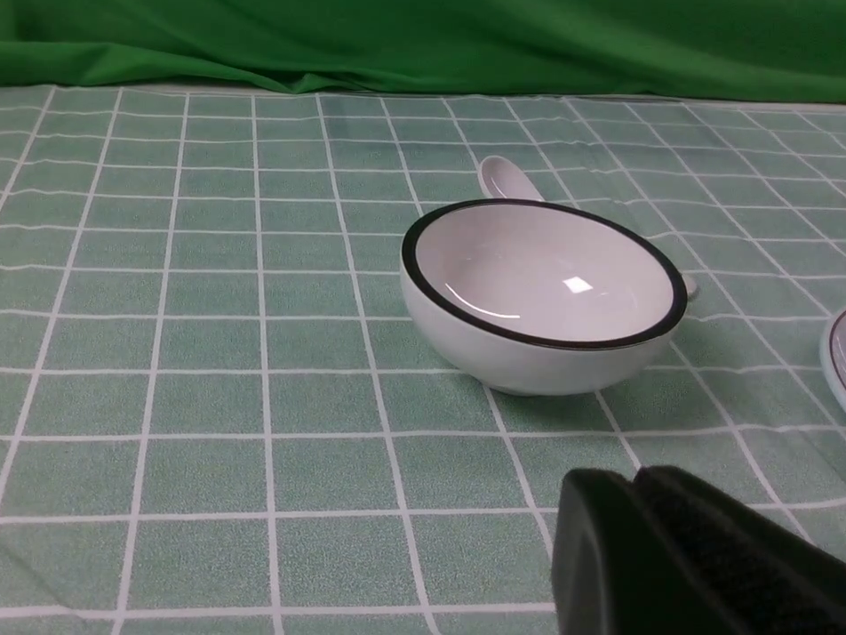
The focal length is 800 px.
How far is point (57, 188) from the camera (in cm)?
46.6
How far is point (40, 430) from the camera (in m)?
0.312
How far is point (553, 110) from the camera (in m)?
0.602
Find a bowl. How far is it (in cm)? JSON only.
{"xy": [548, 298], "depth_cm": 36.1}
